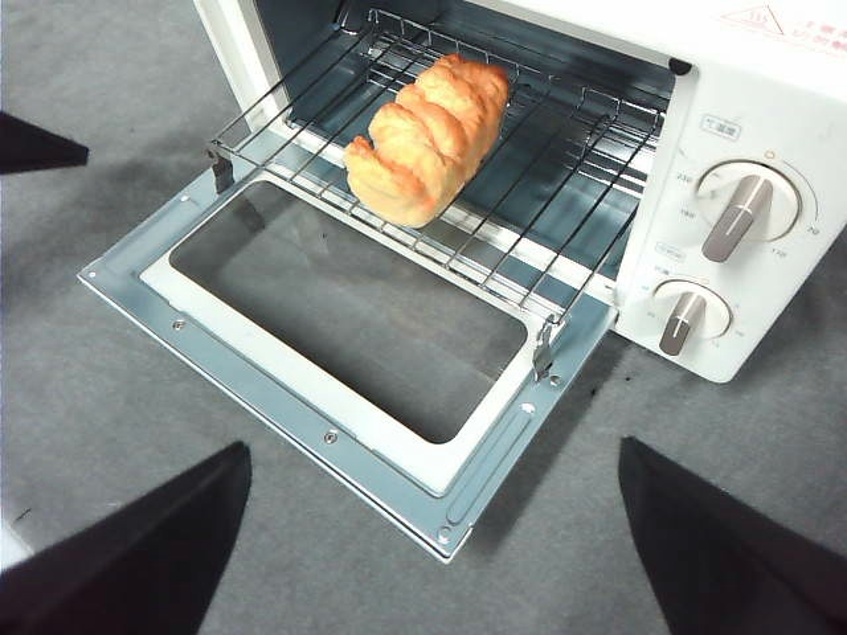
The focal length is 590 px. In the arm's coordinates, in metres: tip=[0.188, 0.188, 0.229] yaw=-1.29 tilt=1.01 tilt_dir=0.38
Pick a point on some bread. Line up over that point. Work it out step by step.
Bread: pixel (433, 135)
Going straight down, the gripper lands at: (492, 631)
Error right in the image ≈ -0.014 m
Error up in the image ≈ 0.214 m
Image right, in the arm's axes = (cos(yaw), sin(yaw)) = (cos(-1.29), sin(-1.29)) = (0.277, -0.961)
Image up, in the arm's axes = (-sin(yaw), cos(yaw)) = (0.961, 0.277)
Move = error right * image right + error up * image up = -0.014 * (0.277, -0.961) + 0.214 * (0.961, 0.277) = (0.202, 0.073) m
Target = tip + move = (0.188, 0.188) + (0.202, 0.073) = (0.390, 0.261) m
Distance to move = sqrt(0.202^2 + 0.073^2) = 0.215 m
Already lined up (within 0.02 m)? 0.215 >= 0.02, so no
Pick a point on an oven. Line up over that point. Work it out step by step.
Oven: pixel (654, 199)
Going straight down, the gripper lands at: (492, 631)
Error right in the image ≈ 0.083 m
Error up in the image ≈ 0.144 m
Image right, in the arm's axes = (cos(yaw), sin(yaw)) = (cos(-1.29), sin(-1.29)) = (0.277, -0.961)
Image up, in the arm's axes = (-sin(yaw), cos(yaw)) = (0.961, 0.277)
Move = error right * image right + error up * image up = 0.083 * (0.277, -0.961) + 0.144 * (0.961, 0.277) = (0.161, -0.040) m
Target = tip + move = (0.188, 0.188) + (0.161, -0.040) = (0.349, 0.148) m
Distance to move = sqrt(0.161^2 + (-0.040)^2) = 0.166 m
Already lined up (within 0.02 m)? 0.166 >= 0.02, so no
